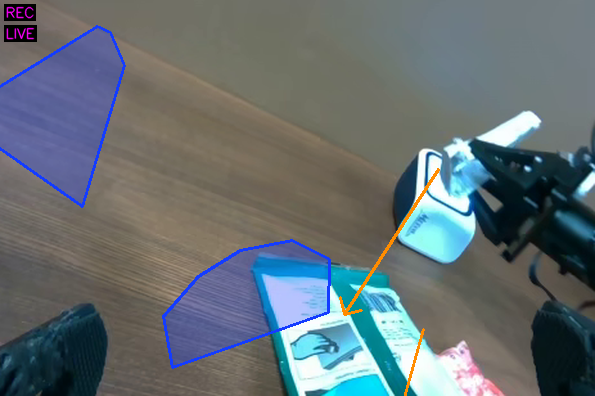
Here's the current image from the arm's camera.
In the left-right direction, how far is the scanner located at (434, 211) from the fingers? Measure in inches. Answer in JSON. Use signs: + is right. {"right_in": 5.2}
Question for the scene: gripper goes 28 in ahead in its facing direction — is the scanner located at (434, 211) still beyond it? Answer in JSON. {"estimate": false}
